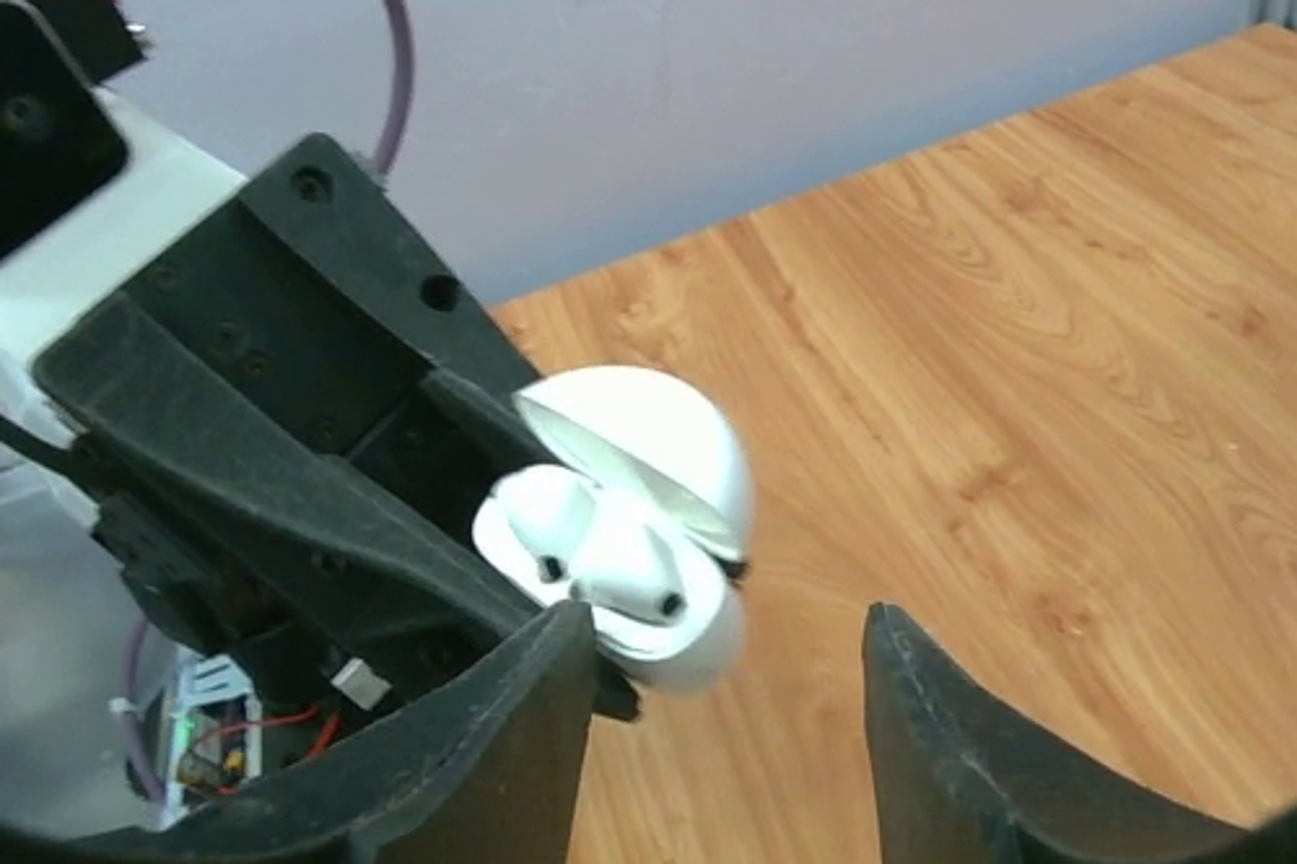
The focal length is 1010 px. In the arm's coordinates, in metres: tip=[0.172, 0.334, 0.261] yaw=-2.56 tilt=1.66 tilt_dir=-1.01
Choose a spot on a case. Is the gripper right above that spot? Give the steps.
Case: at (693, 652)
Going straight down, the gripper lands at: (726, 629)
Error right in the image ≈ -0.005 m
Error up in the image ≈ -0.003 m
Image right, in the arm's axes = (cos(yaw), sin(yaw)) = (cos(-2.56), sin(-2.56)) = (-0.836, -0.549)
Image up, in the arm's axes = (-sin(yaw), cos(yaw)) = (0.549, -0.836)
Move = error right × image right + error up × image up = -0.005 × (-0.836, -0.549) + (-0.003) × (0.549, -0.836) = (0.003, 0.005) m
Goal = tip + move = (0.172, 0.334) + (0.003, 0.005) = (0.175, 0.339) m
Length of the move = √(0.003² + 0.005²) = 0.006 m
Lined up (within 0.02 m)? 0.006 < 0.02, so yes
